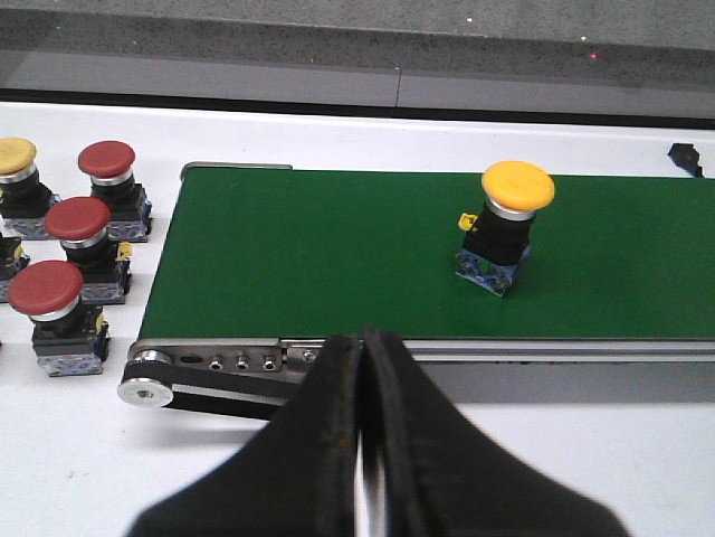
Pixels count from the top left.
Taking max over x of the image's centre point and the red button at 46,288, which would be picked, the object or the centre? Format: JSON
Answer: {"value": "the centre"}
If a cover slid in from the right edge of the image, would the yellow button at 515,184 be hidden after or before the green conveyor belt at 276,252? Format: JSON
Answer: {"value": "before"}
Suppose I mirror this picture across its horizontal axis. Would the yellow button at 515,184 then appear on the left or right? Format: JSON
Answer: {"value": "right"}
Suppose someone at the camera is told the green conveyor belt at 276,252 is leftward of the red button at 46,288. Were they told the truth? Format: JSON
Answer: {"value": "no"}
